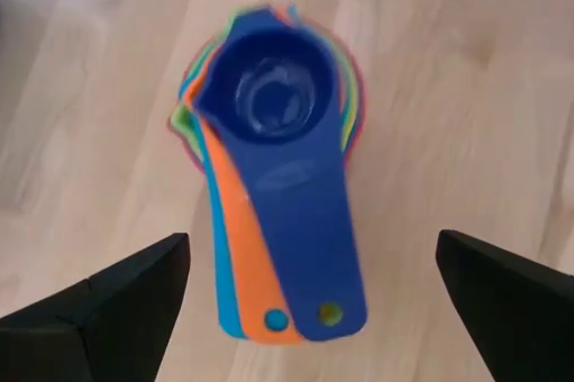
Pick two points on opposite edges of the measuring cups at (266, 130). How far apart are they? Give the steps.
Actual span: about 14.0 cm
Endpoints: (265, 6), (269, 343)
Apparent span = sqrt((269 - 265)^2 + (343 - 6)^2) = 337 px
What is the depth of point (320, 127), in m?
0.140
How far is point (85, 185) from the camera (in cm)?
22.8
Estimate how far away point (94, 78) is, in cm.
23.7
